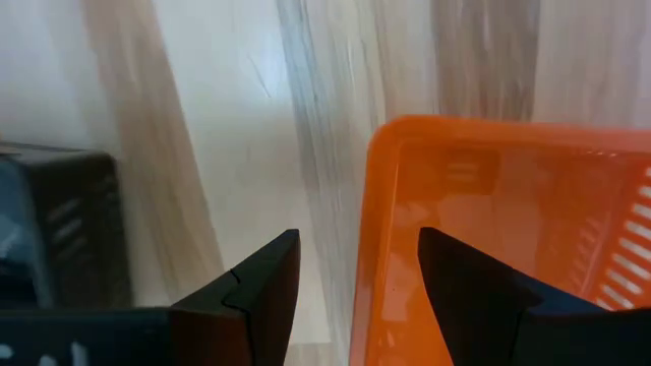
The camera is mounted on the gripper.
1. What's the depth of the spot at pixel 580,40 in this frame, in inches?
4.4
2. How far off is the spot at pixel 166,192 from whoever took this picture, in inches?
5.6
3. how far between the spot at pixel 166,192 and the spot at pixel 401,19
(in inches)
4.6
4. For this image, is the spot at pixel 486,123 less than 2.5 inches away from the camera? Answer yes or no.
No.
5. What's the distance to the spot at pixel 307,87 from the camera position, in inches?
4.9
